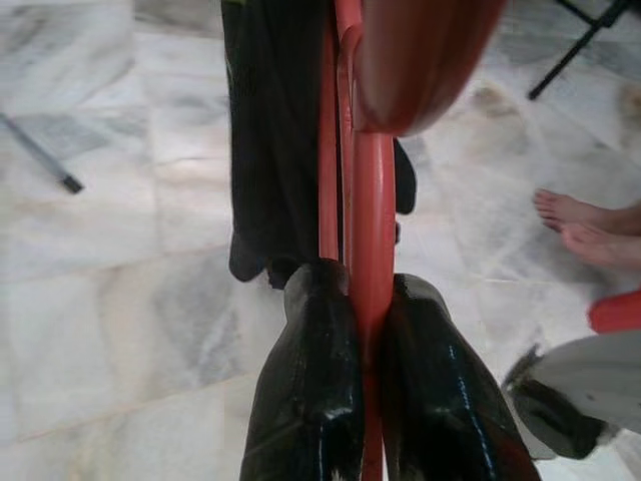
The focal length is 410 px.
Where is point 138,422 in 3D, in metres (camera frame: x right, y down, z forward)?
(-0.304, 0.298, 0.663)

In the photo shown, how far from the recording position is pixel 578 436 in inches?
13.95

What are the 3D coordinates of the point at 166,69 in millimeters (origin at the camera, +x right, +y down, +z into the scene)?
(-357, -390, 917)

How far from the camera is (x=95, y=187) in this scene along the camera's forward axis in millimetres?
805

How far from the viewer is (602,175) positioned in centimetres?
97.0

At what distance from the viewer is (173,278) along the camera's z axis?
0.76 metres

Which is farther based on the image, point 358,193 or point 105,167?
point 105,167

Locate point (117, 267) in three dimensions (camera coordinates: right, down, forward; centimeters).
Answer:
(-38.5, 4.9, 75.4)

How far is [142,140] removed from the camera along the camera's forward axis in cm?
85.0

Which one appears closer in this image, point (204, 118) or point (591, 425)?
point (591, 425)

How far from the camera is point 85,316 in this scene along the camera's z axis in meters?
0.71

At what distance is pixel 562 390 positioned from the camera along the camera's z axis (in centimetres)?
36.1

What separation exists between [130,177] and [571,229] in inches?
34.91

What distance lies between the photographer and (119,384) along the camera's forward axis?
0.68 metres

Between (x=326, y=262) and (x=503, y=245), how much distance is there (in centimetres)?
87.1

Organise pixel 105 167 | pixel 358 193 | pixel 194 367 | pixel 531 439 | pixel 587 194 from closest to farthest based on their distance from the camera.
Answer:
pixel 358 193
pixel 531 439
pixel 194 367
pixel 105 167
pixel 587 194

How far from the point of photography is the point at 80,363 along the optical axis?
68.4 centimetres

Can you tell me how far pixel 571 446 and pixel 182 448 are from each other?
0.57 meters

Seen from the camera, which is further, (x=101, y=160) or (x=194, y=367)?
(x=101, y=160)

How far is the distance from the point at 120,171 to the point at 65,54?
32.9 cm

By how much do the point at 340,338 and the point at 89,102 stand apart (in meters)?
0.99

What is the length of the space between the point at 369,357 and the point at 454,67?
5.3cm

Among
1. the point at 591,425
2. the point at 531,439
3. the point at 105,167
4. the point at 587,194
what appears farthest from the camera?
the point at 587,194
